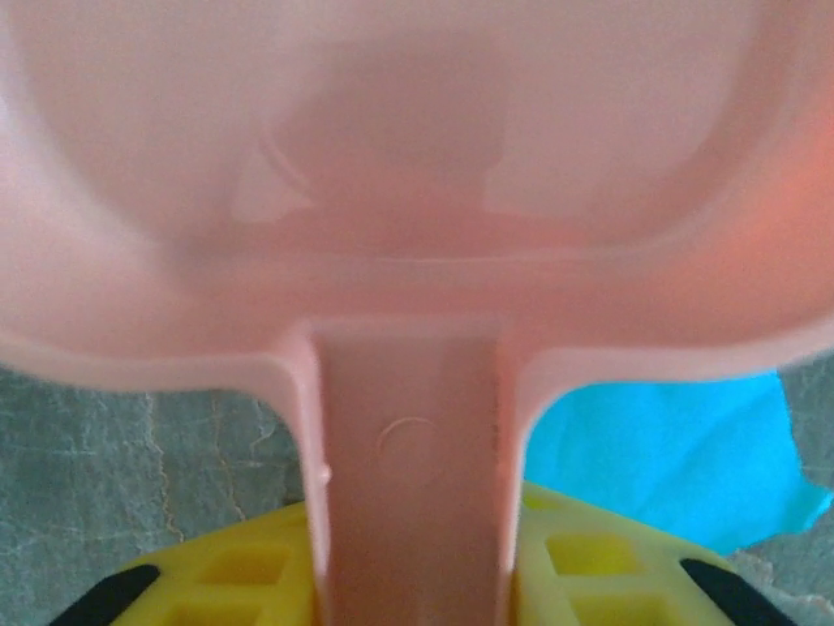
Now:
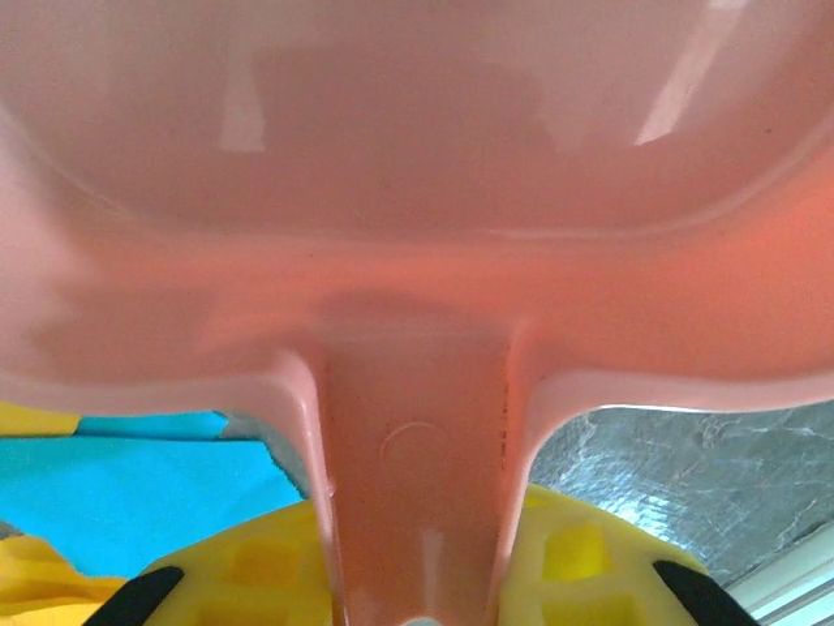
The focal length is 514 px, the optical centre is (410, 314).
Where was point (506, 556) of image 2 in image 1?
moved
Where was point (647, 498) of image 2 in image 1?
out of view
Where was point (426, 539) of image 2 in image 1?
moved
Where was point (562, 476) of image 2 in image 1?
out of view
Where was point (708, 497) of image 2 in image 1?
out of view
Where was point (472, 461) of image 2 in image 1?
moved
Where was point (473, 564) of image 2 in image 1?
moved
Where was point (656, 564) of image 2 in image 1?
on the gripper
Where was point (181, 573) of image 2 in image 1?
on the gripper
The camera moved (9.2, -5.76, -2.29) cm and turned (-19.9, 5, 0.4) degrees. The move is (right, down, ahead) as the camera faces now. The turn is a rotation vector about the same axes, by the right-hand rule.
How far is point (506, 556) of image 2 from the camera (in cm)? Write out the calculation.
In image 1: it moved, so can't triangulate
Depth ≈ 6.4 cm
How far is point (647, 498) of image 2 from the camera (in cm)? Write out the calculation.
In image 1: out of view, so can't triangulate
Depth ≈ 14.4 cm
